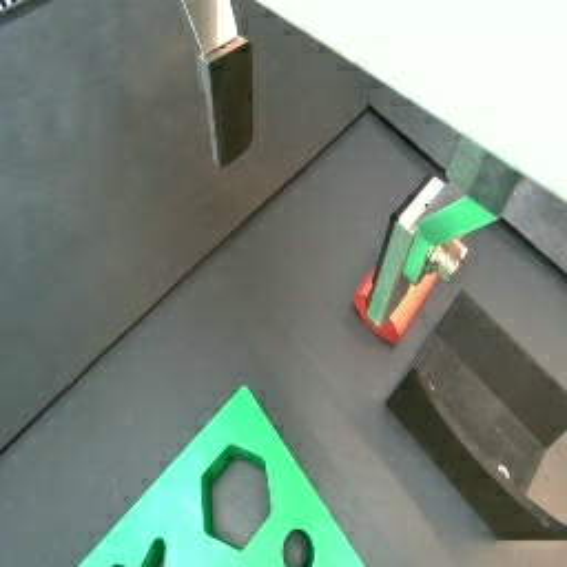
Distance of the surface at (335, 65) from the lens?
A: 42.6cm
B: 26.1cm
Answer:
A
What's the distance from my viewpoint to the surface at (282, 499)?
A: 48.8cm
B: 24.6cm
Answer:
B
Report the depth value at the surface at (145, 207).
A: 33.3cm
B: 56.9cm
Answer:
A
